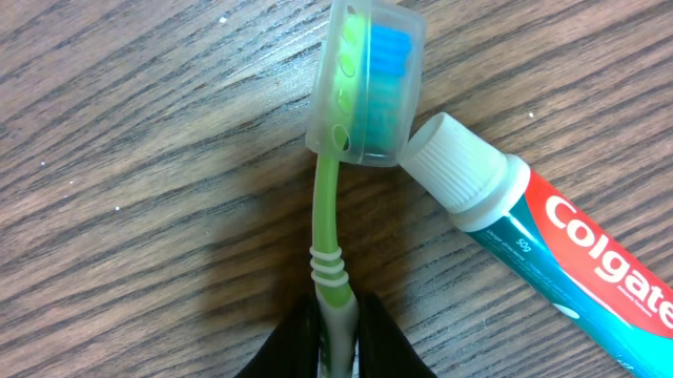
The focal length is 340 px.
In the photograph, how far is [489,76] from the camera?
0.088m

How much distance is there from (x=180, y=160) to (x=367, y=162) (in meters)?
0.050

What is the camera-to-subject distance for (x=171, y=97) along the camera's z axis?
88 millimetres

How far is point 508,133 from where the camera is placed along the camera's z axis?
0.090 meters

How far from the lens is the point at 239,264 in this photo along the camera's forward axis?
3.74 inches

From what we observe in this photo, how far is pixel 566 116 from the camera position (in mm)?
90

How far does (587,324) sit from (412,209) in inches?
1.93

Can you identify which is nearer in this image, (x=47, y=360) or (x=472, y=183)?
(x=472, y=183)

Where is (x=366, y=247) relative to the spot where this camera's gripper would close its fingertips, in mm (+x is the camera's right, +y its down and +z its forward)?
(9, -18, 0)

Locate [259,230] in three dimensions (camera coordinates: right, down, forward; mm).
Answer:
(-20, 12, 94)

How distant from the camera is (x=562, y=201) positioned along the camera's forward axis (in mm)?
75

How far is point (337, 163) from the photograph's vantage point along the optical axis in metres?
0.085

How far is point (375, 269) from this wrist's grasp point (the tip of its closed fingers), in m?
0.017

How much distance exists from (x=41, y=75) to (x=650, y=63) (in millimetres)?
158

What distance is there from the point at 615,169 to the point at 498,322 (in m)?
0.053

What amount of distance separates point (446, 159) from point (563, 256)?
0.033 metres

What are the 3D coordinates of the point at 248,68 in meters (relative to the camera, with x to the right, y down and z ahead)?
(-0.022, -0.031, 0.087)

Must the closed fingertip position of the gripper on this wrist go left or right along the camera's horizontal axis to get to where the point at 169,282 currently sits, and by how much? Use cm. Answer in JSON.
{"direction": "left", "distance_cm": 4.6}

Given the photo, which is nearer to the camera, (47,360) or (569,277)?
(569,277)

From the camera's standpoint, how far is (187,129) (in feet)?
0.294

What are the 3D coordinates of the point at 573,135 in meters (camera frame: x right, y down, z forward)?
(0.064, -0.014, 0.091)

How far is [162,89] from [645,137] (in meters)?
0.129

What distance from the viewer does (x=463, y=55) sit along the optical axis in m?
0.087
